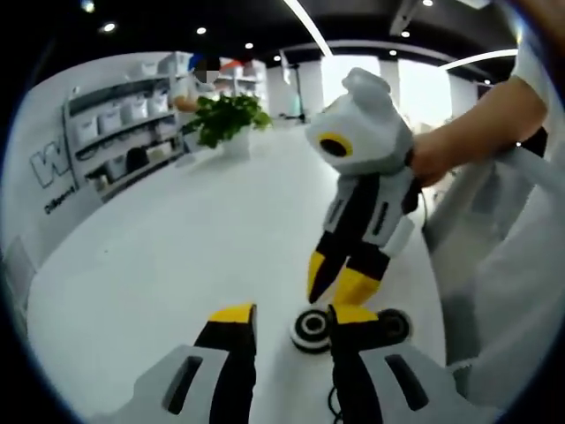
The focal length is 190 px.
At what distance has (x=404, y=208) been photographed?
0.118 meters

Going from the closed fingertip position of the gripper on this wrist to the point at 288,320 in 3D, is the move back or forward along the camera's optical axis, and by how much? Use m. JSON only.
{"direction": "forward", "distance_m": 0.044}

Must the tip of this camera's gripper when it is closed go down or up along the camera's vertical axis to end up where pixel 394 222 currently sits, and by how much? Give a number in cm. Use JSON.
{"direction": "up", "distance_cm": 5.5}

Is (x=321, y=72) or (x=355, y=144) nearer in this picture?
(x=355, y=144)

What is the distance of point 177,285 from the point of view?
203 mm

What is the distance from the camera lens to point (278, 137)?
44.06 inches

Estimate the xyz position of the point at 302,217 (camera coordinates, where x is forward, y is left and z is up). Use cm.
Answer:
(30.6, -2.3, 0.0)

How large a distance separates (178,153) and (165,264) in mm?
2454

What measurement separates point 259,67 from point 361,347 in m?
5.067

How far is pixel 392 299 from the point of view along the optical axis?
0.520ft

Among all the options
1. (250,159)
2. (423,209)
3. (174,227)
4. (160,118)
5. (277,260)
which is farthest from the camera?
(160,118)

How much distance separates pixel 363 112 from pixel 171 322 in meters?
0.268

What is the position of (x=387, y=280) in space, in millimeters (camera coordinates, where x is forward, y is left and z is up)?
(181, -110, -70)

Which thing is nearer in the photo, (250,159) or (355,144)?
(355,144)

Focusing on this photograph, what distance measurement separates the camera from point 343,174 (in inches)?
6.92

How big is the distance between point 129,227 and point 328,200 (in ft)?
1.611

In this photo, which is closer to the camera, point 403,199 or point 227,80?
point 403,199

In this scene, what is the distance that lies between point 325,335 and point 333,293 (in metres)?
0.059

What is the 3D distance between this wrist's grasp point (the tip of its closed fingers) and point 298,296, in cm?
7.2

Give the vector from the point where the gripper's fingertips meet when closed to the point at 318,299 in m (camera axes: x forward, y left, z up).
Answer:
(0.060, -0.027, -0.024)

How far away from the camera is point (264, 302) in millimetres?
180

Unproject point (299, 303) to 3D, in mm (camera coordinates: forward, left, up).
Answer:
(175, -11, -86)

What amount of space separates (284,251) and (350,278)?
0.127 metres

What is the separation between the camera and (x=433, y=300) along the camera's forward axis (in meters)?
0.142

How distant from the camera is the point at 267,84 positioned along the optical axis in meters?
3.901

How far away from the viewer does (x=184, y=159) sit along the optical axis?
84.8cm

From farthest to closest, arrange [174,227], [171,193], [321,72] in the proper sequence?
1. [321,72]
2. [171,193]
3. [174,227]
